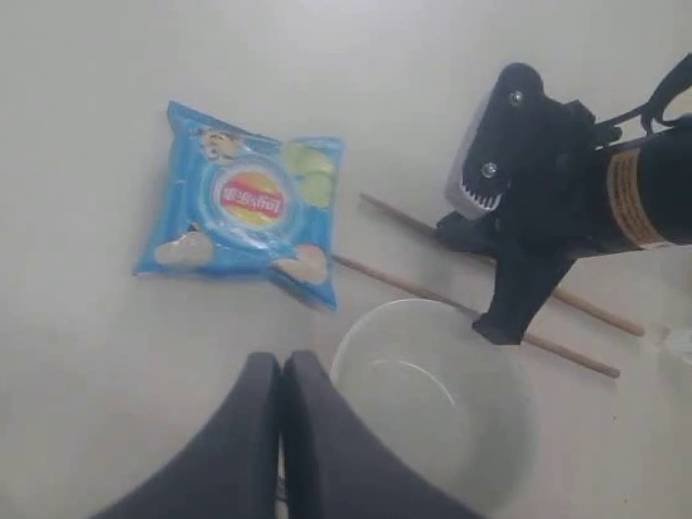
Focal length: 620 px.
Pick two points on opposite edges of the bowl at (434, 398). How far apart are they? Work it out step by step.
Real size ≈ 12.6 cm
Edges: (363, 315), (522, 475)
Apparent size = √((522 − 363)² + (475 − 315)²) = 226 px
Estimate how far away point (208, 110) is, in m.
0.450
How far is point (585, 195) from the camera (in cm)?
29.3
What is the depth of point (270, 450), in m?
0.084
